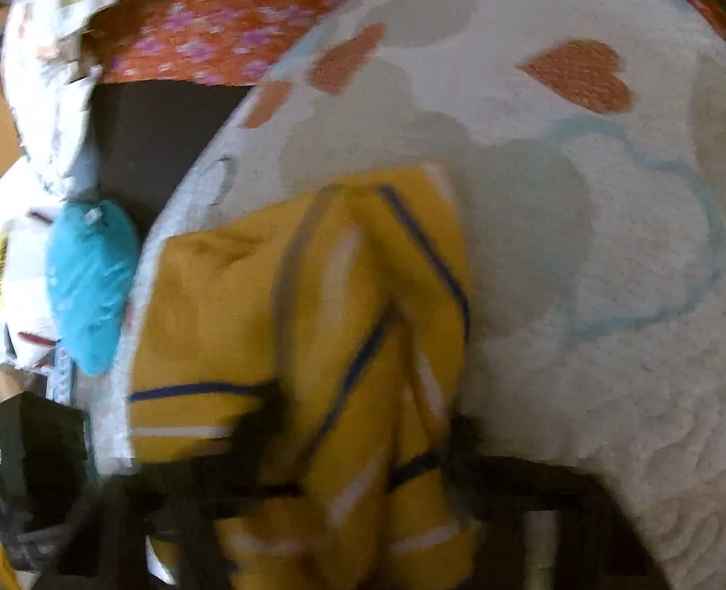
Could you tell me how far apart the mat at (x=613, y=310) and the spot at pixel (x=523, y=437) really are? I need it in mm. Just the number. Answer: 55
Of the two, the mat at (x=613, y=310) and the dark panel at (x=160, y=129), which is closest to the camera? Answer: mat
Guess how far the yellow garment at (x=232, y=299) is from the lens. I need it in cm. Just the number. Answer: 12.1
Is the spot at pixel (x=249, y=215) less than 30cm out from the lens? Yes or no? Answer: yes
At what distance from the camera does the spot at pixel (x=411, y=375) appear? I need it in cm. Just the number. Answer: 9.4
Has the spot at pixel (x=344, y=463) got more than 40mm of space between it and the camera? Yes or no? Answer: yes
